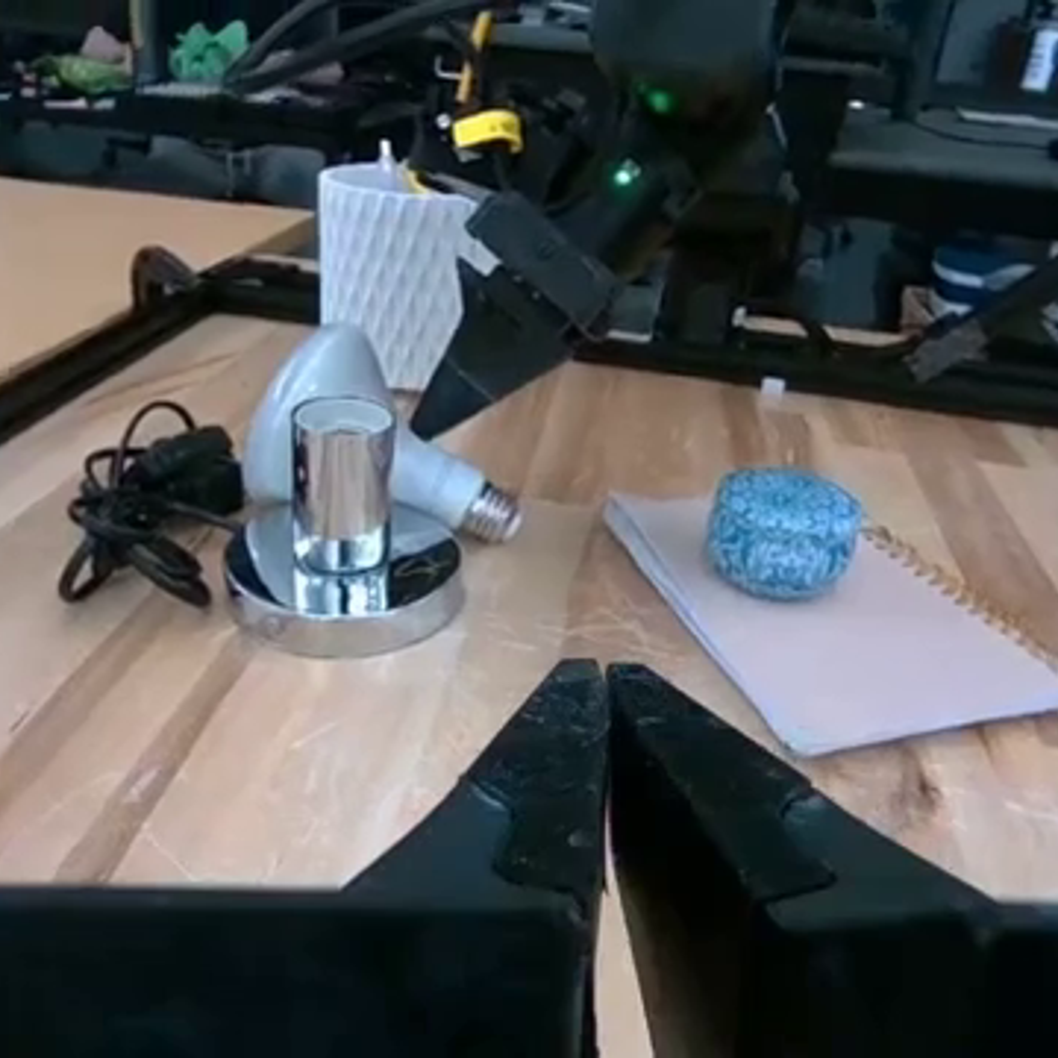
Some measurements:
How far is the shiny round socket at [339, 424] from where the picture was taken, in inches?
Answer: About 14.0in
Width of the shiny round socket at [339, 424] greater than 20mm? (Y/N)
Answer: Y
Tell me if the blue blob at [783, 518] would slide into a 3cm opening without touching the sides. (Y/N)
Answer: N
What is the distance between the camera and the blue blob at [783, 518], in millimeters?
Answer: About 386mm
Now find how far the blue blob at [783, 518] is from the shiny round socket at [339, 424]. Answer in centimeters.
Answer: About 18.1cm
